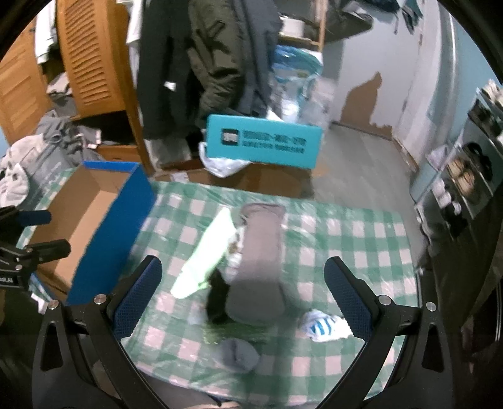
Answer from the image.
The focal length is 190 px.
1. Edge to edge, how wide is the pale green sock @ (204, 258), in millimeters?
~54 millimeters
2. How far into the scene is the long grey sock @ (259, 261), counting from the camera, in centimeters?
~27.2 centimeters
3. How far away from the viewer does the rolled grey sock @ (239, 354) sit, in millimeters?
~199 millimeters
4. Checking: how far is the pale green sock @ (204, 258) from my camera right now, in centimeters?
~33.5 centimeters
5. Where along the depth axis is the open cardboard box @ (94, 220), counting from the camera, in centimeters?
~38.8 centimeters
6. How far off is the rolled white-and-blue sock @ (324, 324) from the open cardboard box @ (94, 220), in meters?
~0.542 meters
